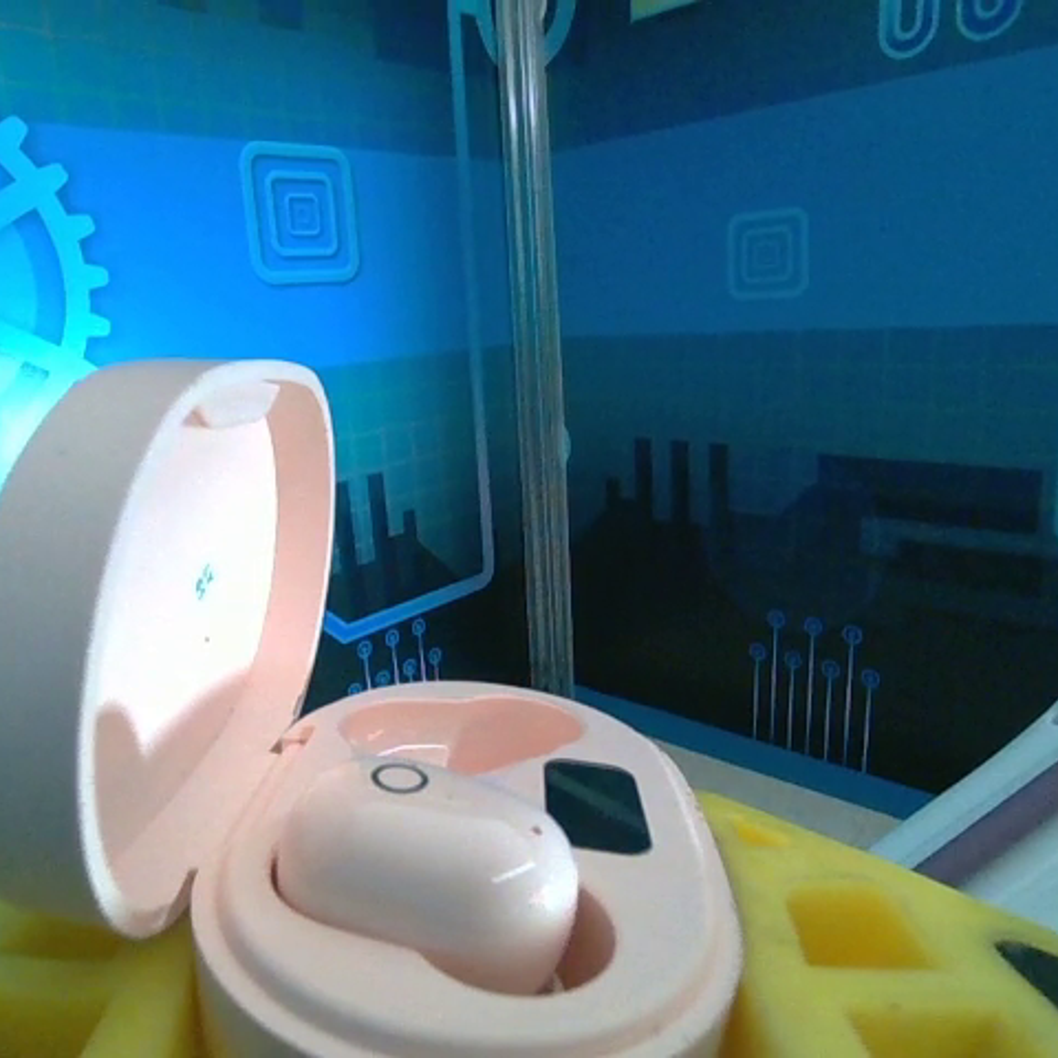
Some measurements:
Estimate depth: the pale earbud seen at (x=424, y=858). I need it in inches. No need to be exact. about 2 in
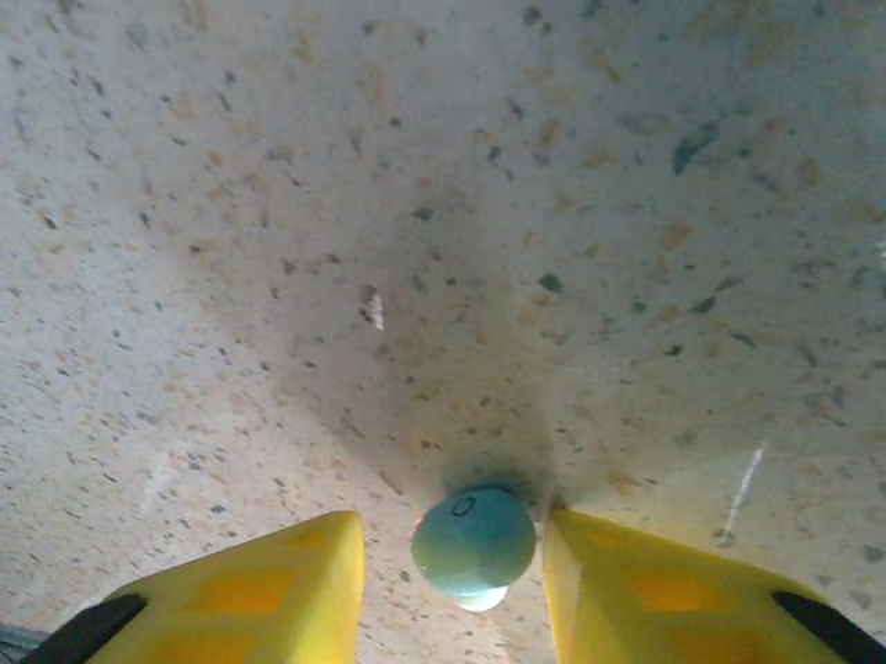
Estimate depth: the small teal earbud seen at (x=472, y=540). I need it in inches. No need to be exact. about 3 in
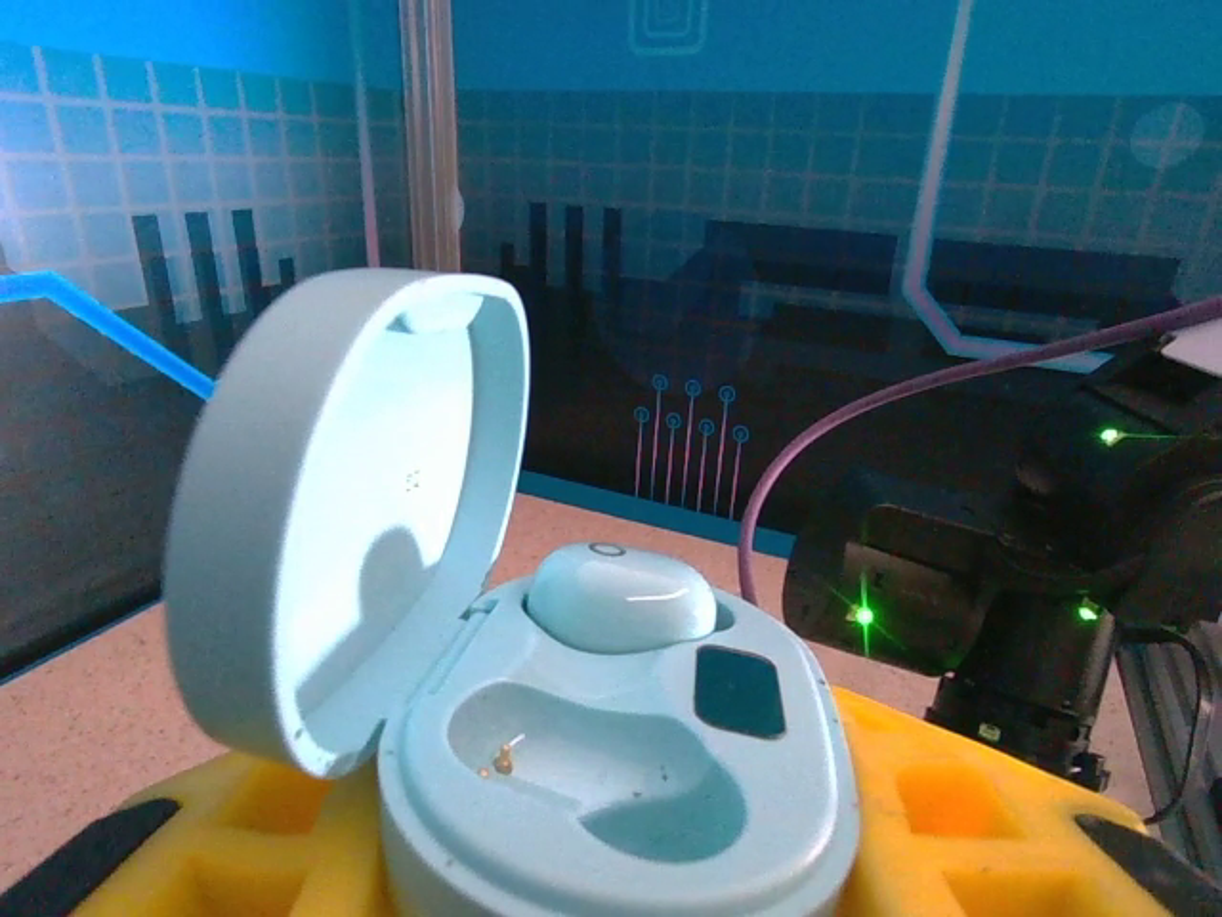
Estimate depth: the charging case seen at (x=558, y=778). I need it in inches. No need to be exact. about 3 in
